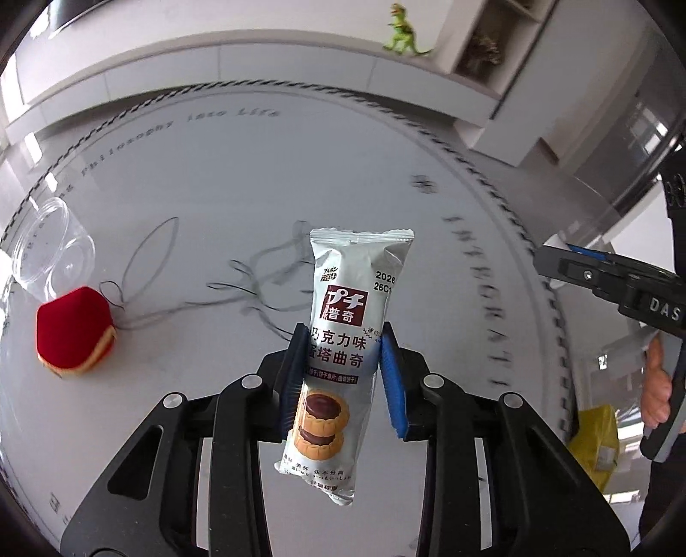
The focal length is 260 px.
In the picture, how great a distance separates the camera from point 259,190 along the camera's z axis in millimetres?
241

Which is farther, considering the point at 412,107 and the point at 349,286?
the point at 412,107

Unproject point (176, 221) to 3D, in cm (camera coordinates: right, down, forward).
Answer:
(-15.4, -4.7, 20.5)

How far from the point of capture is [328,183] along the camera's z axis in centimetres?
26.3

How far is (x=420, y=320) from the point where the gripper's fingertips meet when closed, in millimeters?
100

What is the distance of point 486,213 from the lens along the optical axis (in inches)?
11.81

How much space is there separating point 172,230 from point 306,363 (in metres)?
0.185

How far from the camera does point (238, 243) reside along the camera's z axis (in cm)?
20.8

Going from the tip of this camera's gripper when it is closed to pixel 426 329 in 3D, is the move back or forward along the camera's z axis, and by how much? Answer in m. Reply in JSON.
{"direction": "forward", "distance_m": 0.075}

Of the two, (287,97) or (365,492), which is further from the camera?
(287,97)

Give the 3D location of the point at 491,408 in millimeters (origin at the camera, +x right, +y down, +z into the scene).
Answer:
(47, 43, 66)

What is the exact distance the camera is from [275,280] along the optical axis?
19.9 centimetres

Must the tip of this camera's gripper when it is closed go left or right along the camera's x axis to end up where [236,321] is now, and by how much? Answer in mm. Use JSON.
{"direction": "left", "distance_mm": 77}

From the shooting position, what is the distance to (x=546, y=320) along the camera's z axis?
239mm

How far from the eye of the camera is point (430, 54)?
0.970 metres

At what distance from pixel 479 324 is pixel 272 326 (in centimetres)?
18.0

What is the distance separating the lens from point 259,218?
8.82 inches

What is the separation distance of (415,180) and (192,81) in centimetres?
120.4

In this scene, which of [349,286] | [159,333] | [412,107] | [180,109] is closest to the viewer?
[349,286]

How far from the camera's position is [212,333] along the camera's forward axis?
16.9 centimetres

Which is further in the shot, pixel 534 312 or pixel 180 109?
pixel 180 109

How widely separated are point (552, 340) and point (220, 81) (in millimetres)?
1379

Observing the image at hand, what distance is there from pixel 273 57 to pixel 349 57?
1.025ft

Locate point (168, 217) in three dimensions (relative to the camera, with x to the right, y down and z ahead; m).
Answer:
(-0.165, -0.052, 0.205)

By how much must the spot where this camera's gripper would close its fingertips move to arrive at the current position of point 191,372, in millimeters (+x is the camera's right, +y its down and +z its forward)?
(-106, 34, 21)

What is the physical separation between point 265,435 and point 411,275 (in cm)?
19.0

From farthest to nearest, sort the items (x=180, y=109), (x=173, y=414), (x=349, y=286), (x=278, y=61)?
(x=278, y=61) > (x=180, y=109) > (x=349, y=286) > (x=173, y=414)
